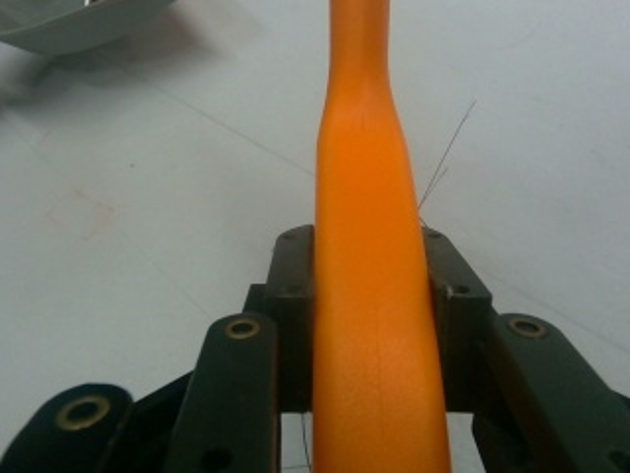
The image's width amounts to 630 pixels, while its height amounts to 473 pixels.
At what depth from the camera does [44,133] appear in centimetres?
31.5

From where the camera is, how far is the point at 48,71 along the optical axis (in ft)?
1.19

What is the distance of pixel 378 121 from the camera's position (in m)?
0.11

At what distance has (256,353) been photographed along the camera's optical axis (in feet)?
0.21

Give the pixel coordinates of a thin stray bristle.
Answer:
[445, 156]

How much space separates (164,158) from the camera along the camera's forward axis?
0.27 m

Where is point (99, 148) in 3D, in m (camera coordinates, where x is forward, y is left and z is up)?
(0.291, 0.146, 0.060)

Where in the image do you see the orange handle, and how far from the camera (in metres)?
[375,296], 0.081 metres

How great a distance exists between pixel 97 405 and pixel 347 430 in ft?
0.12

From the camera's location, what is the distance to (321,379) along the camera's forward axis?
7.4 cm

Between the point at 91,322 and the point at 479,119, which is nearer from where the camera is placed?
the point at 91,322

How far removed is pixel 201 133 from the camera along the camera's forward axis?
0.28 m

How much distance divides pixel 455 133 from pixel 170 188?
16.7cm

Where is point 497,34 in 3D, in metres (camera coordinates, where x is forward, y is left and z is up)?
(0.272, -0.117, 0.130)

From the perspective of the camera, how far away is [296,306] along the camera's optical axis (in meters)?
0.08

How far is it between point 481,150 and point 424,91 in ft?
0.19

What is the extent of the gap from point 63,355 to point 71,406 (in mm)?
175

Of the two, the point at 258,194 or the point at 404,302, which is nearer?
the point at 404,302

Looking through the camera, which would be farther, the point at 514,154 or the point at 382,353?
the point at 514,154
